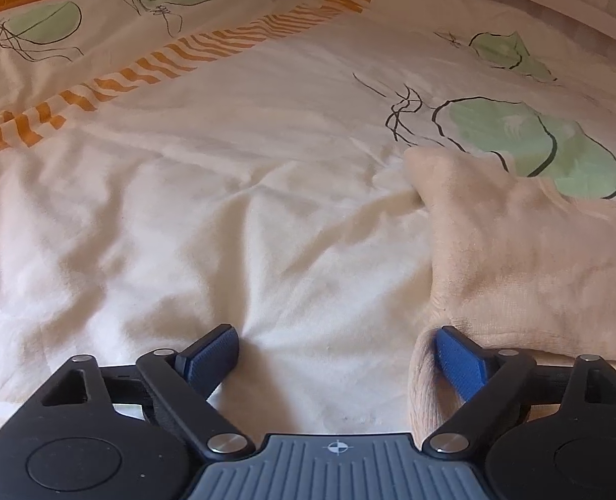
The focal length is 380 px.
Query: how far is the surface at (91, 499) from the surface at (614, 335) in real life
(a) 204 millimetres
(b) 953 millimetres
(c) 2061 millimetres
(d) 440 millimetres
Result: a
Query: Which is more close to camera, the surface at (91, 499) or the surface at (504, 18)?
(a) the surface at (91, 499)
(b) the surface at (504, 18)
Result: a
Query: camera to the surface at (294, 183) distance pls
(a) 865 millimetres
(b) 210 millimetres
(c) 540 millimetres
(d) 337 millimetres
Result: b
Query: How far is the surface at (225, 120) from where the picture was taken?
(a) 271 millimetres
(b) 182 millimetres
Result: a
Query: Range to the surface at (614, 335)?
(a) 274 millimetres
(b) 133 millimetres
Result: b
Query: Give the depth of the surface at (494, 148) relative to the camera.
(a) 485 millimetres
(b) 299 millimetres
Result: b
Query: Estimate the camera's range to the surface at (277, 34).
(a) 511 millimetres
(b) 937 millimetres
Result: a
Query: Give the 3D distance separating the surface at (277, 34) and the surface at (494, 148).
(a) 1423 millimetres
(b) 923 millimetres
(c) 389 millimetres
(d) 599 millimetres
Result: c
